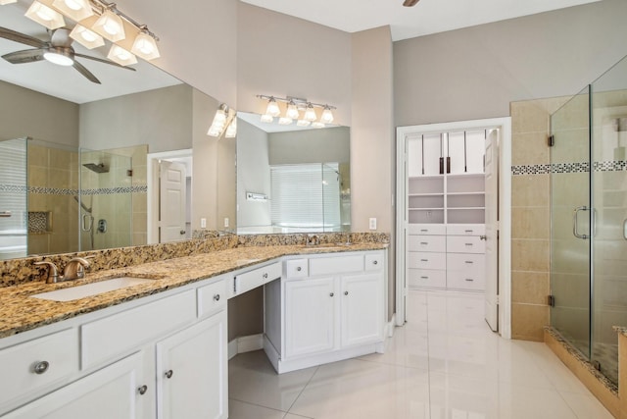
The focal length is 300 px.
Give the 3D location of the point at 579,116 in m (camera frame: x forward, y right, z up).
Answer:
(2.50, 2.19, 0.77)

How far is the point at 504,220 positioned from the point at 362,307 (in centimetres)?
164

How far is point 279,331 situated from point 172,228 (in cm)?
107

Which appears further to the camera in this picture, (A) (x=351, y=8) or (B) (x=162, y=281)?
(A) (x=351, y=8)

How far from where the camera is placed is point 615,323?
2172mm

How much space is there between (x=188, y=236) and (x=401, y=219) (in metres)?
2.08

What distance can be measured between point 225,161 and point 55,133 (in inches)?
49.7

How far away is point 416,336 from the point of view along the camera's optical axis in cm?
296

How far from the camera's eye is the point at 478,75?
299cm

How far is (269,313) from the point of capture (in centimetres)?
252

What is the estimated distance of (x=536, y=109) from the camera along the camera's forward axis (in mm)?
2836

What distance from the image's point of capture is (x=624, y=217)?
2.13 m

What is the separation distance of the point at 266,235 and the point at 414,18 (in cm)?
245

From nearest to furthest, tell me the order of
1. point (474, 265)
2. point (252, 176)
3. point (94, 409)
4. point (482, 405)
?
point (94, 409) → point (482, 405) → point (252, 176) → point (474, 265)

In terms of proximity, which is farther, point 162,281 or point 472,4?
point 472,4

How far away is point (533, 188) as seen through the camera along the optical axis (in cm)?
285

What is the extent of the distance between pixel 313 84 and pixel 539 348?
125 inches

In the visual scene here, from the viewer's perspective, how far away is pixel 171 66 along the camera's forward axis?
2.04m

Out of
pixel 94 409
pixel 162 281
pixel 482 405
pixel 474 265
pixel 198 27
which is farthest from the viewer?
pixel 474 265

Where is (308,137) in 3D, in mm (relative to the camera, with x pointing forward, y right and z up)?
(2930, -52, 688)

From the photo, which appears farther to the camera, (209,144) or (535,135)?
(535,135)

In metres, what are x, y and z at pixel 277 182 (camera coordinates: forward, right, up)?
(2.87, -0.34, 0.26)

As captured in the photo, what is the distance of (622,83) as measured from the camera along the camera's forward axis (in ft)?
7.14
